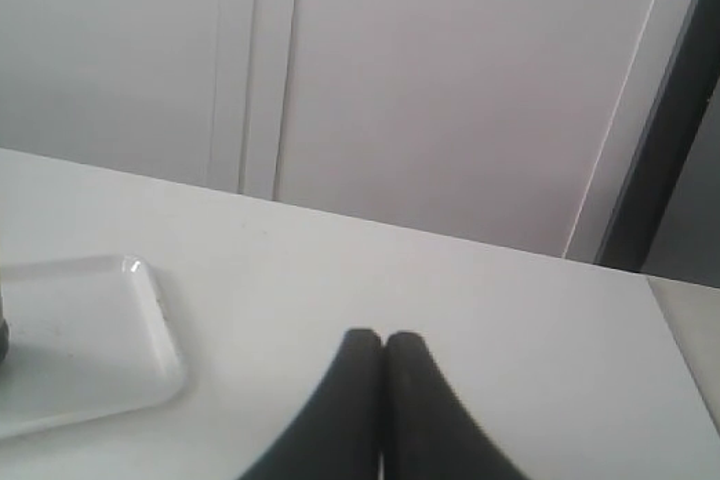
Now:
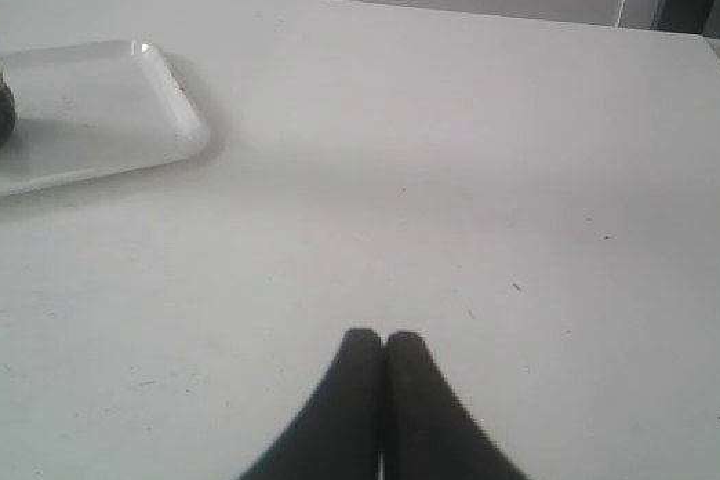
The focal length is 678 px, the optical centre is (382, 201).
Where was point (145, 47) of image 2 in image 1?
[135, 266]
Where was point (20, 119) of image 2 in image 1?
[11, 347]
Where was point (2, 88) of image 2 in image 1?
[0, 327]
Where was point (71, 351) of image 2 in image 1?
out of view
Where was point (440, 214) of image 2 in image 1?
hidden
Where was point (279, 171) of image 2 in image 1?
[246, 418]
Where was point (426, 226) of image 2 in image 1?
out of view
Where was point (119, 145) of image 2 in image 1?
[99, 380]
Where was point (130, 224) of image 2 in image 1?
[101, 478]
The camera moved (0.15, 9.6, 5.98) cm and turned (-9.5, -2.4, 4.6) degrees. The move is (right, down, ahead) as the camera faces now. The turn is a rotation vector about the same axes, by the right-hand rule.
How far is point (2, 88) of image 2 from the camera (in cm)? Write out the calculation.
Match in image 1: (0, 327)
Lens distortion: small
With the camera's turn undone = (0, 327) rotated by (9.5, 2.4, -4.6) degrees = (50, 239)
Disparity in y = 239 - 88 = 151 px
Pixels from centre = 239 - 201 = 38 px
Depth = (focal length * move down - pixels from centre * move ahead) / disparity = (678 * 9.6 - 38 * 5.98) / 151 = (6508.8 - 227.24) / 151 = 6281.56 / 151 = 41.6 cm
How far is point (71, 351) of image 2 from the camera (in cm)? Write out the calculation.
Match in image 1: out of view, so can't triangulate
Depth by eye: about 31.2 cm
